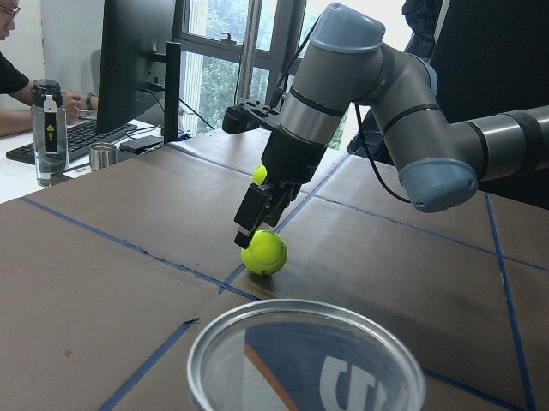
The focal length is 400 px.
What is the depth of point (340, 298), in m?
0.577
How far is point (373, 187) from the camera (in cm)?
101.2
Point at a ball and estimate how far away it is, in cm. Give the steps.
Position in the image: (266, 256)
Edge pixels: (252, 272), (279, 235)
Apparent size = sqrt((279 - 252)^2 + (272 - 235)^2) = 46 px
Actual size: about 6.5 cm
Distance = focal length * actual size / apparent size = 400 * 6.5 / 46 = 56.5 cm
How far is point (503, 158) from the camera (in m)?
0.454
